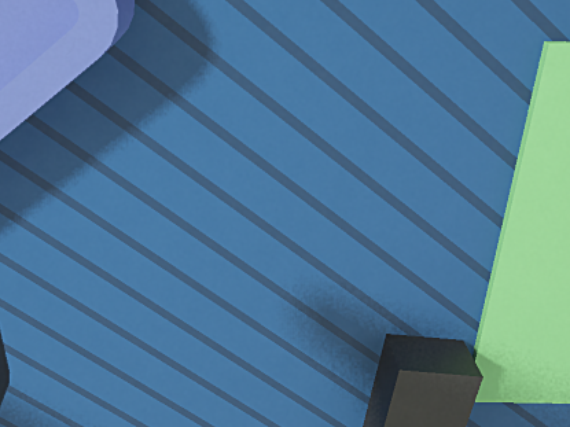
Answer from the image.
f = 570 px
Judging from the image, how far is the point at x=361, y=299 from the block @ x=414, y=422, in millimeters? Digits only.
34
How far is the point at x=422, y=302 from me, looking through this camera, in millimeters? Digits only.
154
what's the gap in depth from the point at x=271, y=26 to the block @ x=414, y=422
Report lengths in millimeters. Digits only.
35
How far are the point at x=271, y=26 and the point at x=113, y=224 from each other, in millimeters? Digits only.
60
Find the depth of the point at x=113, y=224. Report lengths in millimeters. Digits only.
138
